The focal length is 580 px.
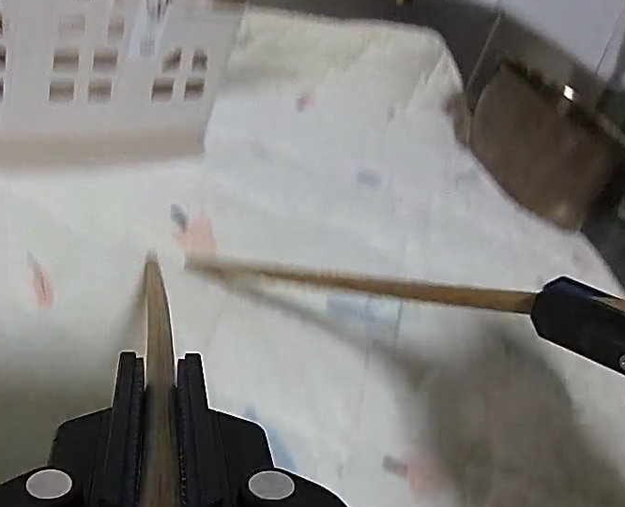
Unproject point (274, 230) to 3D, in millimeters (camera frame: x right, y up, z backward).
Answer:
(-23, 14, -347)

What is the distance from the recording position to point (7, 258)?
25.1 cm

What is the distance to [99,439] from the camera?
88 mm

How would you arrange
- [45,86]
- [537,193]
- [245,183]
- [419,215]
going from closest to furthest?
[45,86] < [245,183] < [419,215] < [537,193]

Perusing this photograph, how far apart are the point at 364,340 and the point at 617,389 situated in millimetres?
207

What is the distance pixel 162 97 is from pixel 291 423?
0.654ft

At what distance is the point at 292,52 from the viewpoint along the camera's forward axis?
1.597ft

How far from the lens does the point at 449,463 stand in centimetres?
26.5

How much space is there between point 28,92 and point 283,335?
0.608 ft

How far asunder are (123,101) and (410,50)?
0.364 meters

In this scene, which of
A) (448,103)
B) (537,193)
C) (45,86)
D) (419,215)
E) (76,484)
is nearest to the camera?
(76,484)

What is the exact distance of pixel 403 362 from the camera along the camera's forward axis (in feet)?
0.998

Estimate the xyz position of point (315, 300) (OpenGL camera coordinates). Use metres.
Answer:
(0.002, -0.025, -0.314)

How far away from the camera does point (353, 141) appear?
18.64 inches

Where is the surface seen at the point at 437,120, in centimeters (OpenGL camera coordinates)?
(13.4, 13.4, -58.3)

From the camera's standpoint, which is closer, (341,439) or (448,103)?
(341,439)

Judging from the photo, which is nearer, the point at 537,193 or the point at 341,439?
the point at 341,439

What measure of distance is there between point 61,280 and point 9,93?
0.107m

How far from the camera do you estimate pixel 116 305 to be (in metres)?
0.259

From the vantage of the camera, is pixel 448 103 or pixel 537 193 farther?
pixel 448 103

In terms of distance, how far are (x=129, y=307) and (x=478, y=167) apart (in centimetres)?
37.6

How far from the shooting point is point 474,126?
1.767 ft

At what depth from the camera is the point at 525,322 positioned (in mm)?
374
